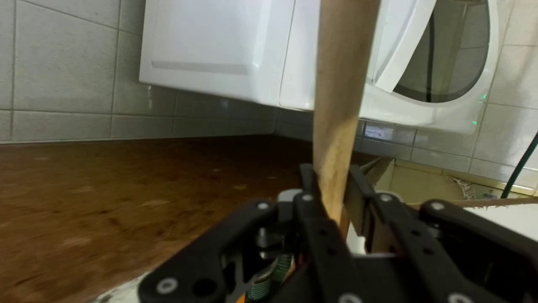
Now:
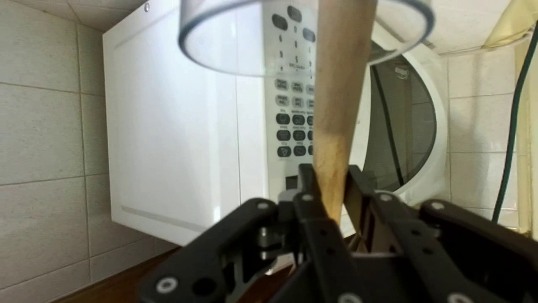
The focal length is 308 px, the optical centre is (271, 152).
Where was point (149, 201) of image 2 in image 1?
[185, 51]
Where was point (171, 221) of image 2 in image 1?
[206, 68]
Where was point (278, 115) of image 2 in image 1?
out of view
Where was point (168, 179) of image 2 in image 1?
[211, 23]
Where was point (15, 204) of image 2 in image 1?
[49, 31]
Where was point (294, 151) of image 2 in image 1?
out of view
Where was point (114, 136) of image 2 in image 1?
out of view
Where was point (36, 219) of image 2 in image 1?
[67, 54]
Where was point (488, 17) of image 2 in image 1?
out of view
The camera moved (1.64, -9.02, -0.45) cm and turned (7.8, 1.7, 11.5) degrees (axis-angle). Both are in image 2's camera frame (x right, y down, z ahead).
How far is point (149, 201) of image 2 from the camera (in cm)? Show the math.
Match in image 1: (185, 51)
Lens distortion: small
With the camera's turn undone = (185, 51) rotated by (-7.8, -1.7, -11.5) degrees = (164, 114)
Disparity in y = 114 − 201 = -87 px
Pixels from centre = 114 − 152 = -38 px
Depth = (focal length × move down − pixels from centre × move ahead) / disparity = (308 × (-9.02) − (-38) × (-0.45)) / (-87) = (-2778.16 − 17.1) / (-87) = -2795.26 / (-87) = 32.1 cm
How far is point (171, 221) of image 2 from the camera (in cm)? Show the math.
Match in image 1: (206, 68)
Lens distortion: small
With the camera's turn undone = (206, 68) rotated by (-7.8, -1.7, -11.5) degrees = (187, 126)
Disparity in y = 126 − 221 = -95 px
Pixels from centre = 126 − 152 = -26 px
Depth = (focal length × move down − pixels from centre × move ahead) / disparity = (308 × (-9.02) − (-26) × (-0.45)) / (-95) = (-2778.16 − 11.7) / (-95) = -2789.86 / (-95) = 29.4 cm
